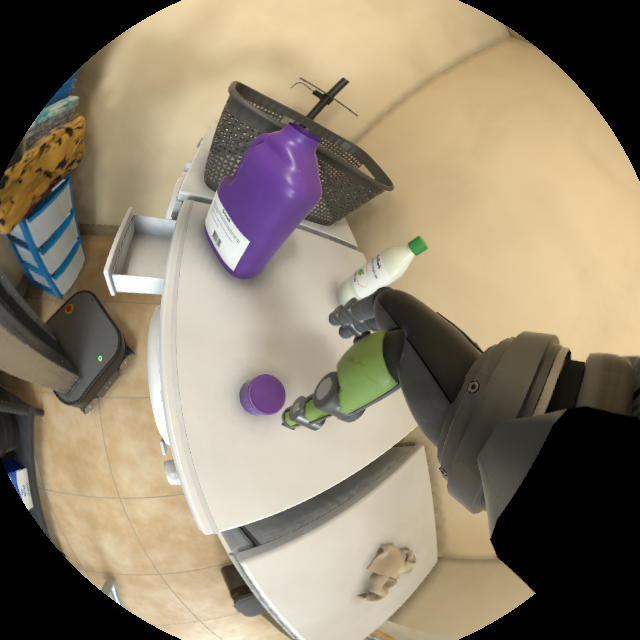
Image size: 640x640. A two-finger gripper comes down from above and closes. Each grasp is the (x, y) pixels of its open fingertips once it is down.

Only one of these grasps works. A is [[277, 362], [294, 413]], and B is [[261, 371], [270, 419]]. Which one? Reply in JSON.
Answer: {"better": "B", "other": "misses"}

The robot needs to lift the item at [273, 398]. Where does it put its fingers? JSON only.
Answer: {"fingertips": [[252, 371], [265, 421]]}

